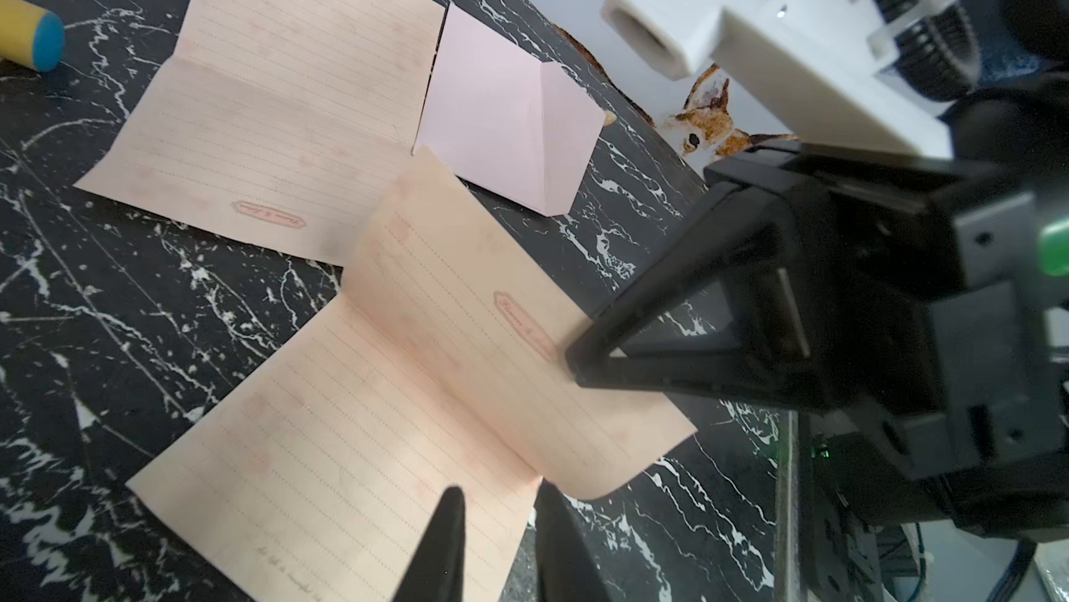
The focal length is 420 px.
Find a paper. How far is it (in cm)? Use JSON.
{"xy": [419, 393], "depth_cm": 20.6}
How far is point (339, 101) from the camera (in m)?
0.265
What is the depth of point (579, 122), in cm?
37.6
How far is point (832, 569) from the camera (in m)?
0.285
